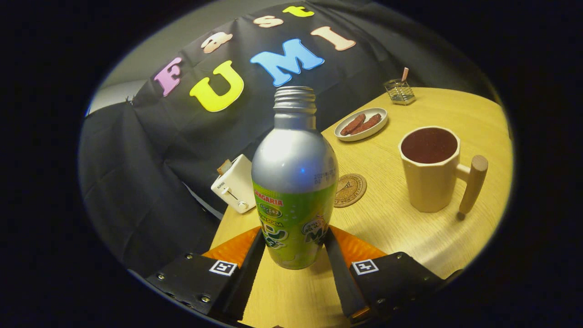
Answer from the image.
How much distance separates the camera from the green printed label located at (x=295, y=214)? Approximately 3.7 inches.
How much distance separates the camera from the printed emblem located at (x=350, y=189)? Approximately 11.1 inches.
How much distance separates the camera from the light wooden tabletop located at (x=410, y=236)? Approximately 5.3 inches.
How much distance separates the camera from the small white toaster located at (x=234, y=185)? Approximately 17.1 inches.
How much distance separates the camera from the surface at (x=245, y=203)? Approximately 18.2 inches.
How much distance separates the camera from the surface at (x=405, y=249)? Approximately 4.9 inches.
